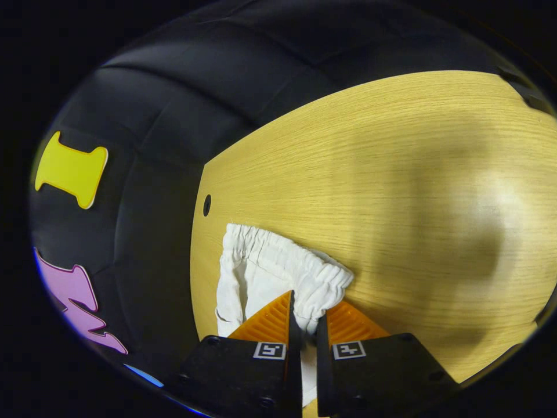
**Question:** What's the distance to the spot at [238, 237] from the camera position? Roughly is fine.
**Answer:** I'd estimate 20 centimetres.

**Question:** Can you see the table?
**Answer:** Yes.

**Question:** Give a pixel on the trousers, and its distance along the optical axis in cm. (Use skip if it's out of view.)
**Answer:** [266, 273], 17 centimetres

